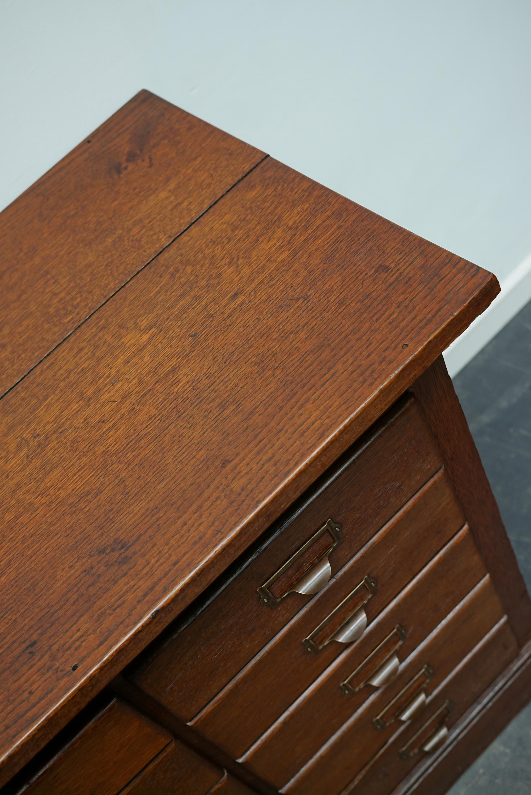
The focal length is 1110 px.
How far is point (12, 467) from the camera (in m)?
0.848
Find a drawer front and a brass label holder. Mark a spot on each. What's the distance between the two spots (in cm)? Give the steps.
Drawer front: at (293, 563), depth ≈ 85.0 cm
Brass label holder: at (310, 575), depth ≈ 86.2 cm
Gap in the image plane ≈ 1.8 cm
Depth gap = 86.2 − 85.0 = 1.2 cm
Straight-line distance = √(gap in the image plane² + depth gap²) = √(1.8² + 1.2²) = 2.2 cm
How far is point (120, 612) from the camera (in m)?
0.760
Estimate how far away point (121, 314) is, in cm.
89.7
